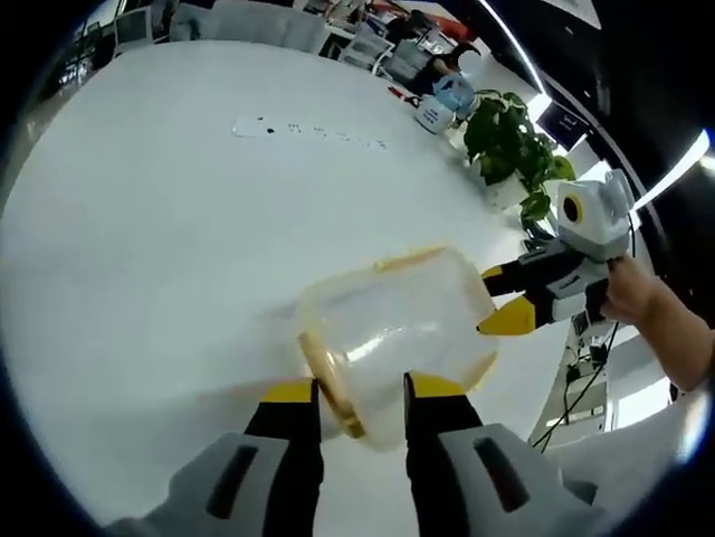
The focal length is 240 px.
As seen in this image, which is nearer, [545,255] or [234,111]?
[545,255]

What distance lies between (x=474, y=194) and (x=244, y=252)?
0.551 metres

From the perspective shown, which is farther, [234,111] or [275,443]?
[234,111]

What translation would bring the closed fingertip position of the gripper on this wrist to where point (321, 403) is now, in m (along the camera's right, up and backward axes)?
(-0.029, -0.054, -0.037)

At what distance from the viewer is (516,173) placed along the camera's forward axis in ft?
1.524

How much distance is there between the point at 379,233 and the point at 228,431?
251 millimetres

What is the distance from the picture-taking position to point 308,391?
94 millimetres

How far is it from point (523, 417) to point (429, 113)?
76.9cm

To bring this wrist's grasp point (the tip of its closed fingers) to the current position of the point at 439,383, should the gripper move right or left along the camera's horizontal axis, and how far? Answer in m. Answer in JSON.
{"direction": "right", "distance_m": 0.037}

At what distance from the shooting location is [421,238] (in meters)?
0.320

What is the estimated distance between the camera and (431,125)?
23.08 inches

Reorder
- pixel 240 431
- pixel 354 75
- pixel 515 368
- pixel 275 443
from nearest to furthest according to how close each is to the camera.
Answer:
pixel 275 443 → pixel 240 431 → pixel 515 368 → pixel 354 75

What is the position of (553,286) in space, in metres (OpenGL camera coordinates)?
(0.159, -0.015, -0.149)

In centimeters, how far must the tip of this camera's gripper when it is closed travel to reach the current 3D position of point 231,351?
9.5

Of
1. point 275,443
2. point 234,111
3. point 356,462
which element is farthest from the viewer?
point 234,111

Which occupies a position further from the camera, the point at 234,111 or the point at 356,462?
the point at 234,111

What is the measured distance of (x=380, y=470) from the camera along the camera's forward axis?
151 mm

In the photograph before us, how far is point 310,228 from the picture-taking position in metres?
0.230

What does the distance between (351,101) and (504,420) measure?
68.0 centimetres

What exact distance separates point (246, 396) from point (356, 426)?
0.087m

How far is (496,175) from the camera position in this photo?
50.1 centimetres

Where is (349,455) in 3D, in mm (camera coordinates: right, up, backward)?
(-11, -151, -147)

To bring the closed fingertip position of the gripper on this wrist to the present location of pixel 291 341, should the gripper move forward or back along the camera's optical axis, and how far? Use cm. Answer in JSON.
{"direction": "forward", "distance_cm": 4.8}

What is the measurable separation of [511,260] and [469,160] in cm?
35.5

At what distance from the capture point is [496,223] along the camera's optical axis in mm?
535

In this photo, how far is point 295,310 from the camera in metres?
0.186

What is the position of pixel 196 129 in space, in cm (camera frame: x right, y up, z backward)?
(-21.2, 17.7, -20.6)
